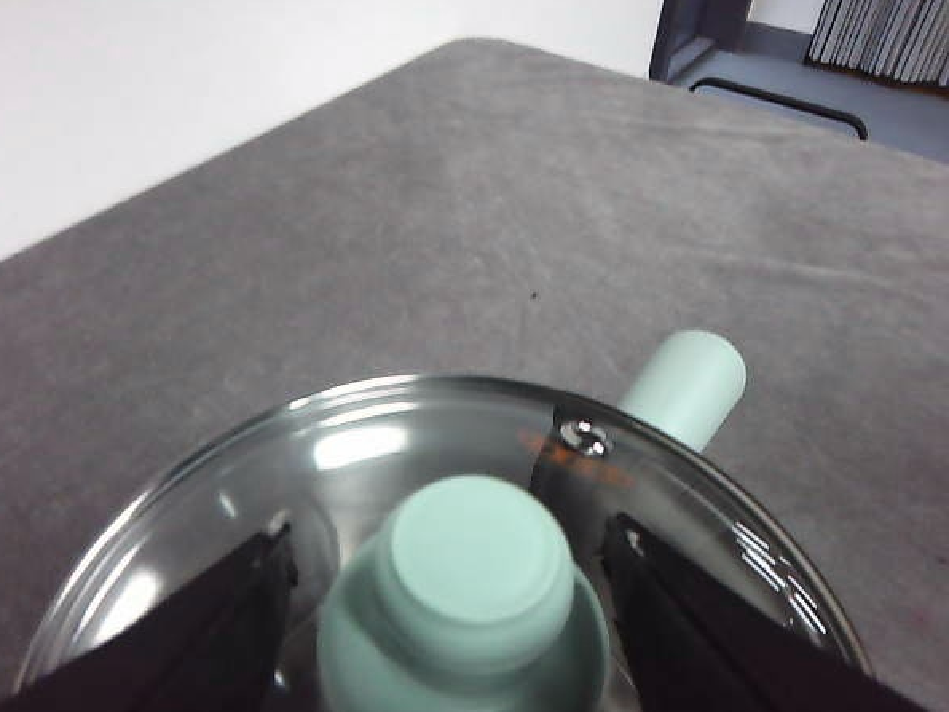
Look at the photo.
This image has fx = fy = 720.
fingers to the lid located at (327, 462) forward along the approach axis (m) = 0.058
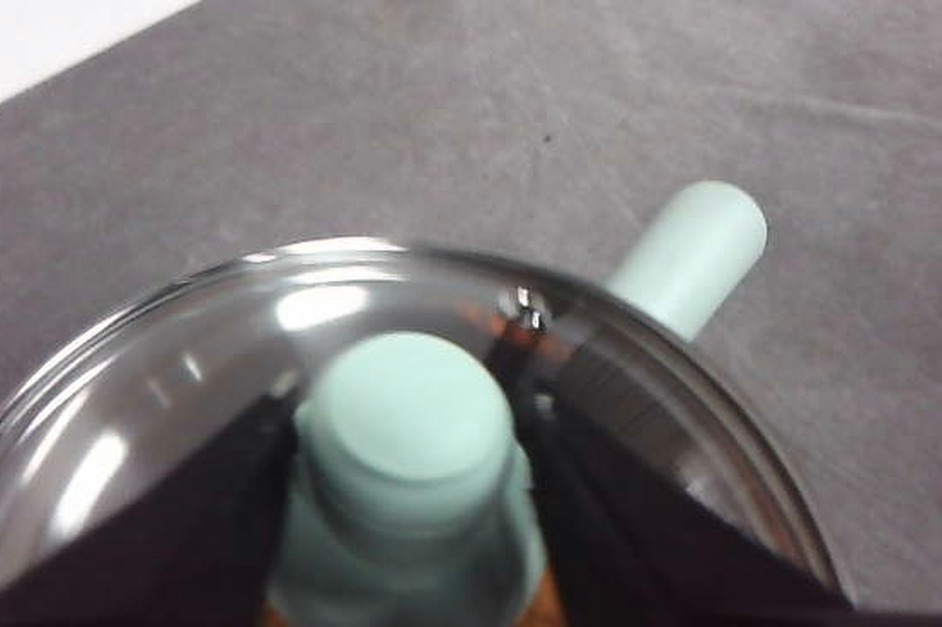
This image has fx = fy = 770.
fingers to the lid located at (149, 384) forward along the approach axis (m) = 0.043
